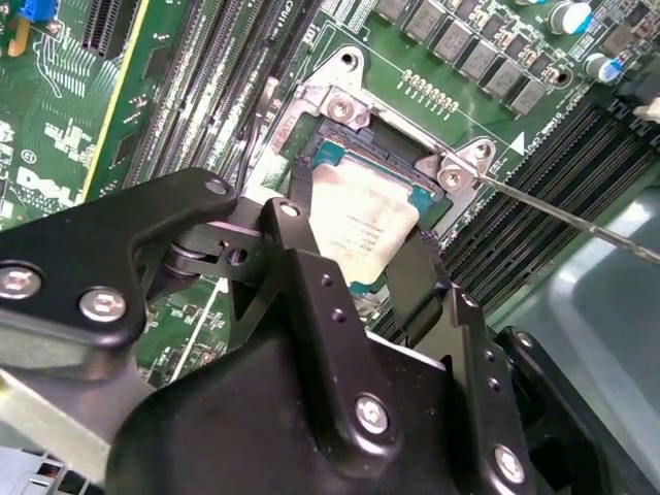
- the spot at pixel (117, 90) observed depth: 10.2 cm
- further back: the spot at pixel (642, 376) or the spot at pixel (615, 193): The spot at pixel (615, 193)
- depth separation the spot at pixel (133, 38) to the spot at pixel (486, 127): 4.4 cm
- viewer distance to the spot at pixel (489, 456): 6.7 cm
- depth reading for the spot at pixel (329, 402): 6.1 cm
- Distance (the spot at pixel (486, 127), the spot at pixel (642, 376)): 9.4 cm
